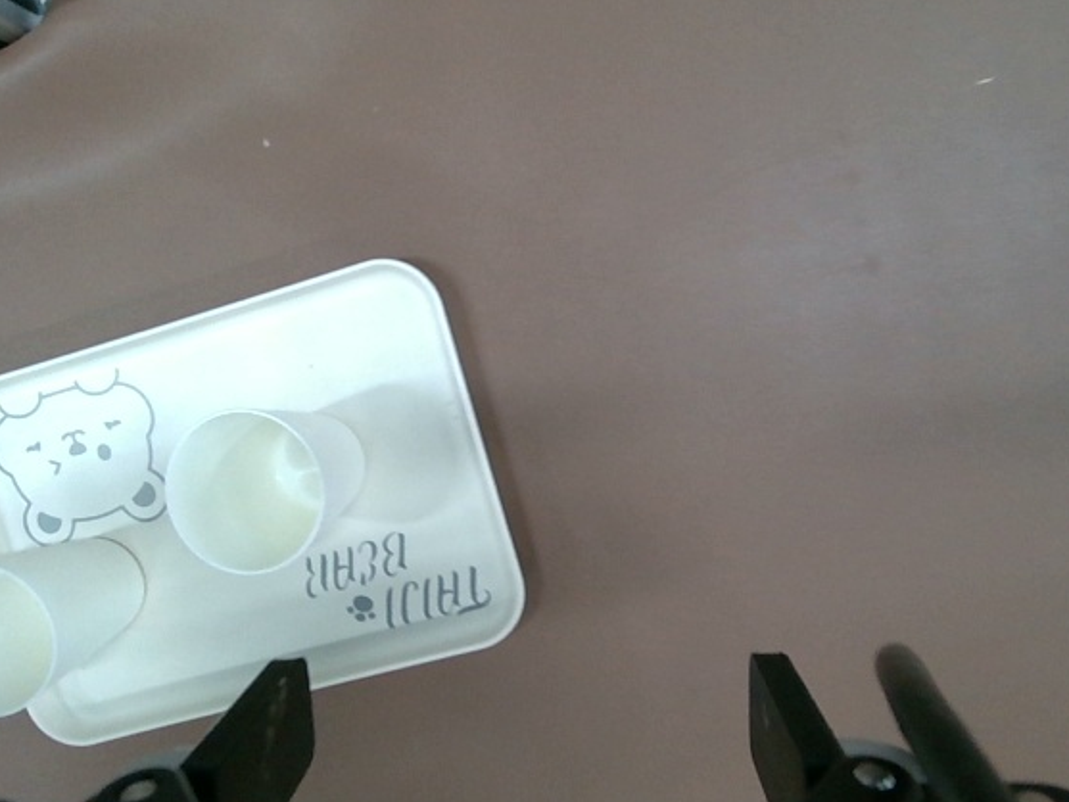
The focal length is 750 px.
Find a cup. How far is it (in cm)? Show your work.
Location: (260, 480)
Opposite edges: (166, 492), (357, 492)
Size in the image = 357 - 166 = 191 px
True size ~ 9.3 cm
Distance from the camera = focal length * true size / size in the image = 750 * 9.3 / 191 = 36.5 cm
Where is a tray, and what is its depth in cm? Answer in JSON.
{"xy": [68, 440], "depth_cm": 43.4}
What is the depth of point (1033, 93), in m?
0.377
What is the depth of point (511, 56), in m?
0.397
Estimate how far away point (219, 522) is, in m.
0.364
